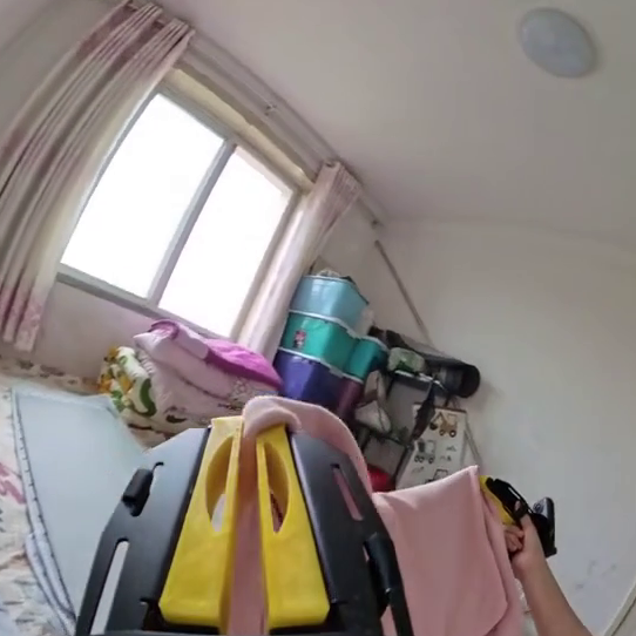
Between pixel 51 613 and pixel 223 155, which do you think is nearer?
pixel 51 613

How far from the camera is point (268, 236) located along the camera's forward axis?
317.6 cm

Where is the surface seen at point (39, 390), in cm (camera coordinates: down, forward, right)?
(29.0, 128.3, -143.5)

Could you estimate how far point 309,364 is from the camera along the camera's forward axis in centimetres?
258.9

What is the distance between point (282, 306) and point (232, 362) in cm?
111.4

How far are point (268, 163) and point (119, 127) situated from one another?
1.46 meters

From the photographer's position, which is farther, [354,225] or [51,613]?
[354,225]

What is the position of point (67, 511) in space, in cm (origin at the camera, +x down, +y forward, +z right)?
(47.3, 58.3, -64.8)

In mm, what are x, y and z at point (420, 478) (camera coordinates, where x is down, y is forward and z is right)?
(1243, 2457, 895)

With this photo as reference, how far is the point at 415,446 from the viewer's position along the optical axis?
2.48 metres

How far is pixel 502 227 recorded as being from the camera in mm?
3173

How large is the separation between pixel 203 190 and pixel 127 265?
899mm

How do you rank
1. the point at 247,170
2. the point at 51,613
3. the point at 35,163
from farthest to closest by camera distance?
the point at 247,170, the point at 35,163, the point at 51,613

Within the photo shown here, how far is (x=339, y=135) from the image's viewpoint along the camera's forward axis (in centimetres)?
293.6

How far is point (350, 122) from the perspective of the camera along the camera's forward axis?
2.74 m

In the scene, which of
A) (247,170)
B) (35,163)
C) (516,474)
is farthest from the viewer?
(247,170)

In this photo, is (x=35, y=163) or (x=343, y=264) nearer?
(x=35, y=163)

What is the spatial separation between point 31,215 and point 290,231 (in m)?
2.18

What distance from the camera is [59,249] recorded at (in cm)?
162.2

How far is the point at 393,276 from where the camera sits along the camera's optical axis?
367.2cm

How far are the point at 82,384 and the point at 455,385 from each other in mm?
2837

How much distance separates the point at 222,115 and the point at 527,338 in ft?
10.28

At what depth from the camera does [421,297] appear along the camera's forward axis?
3401 millimetres
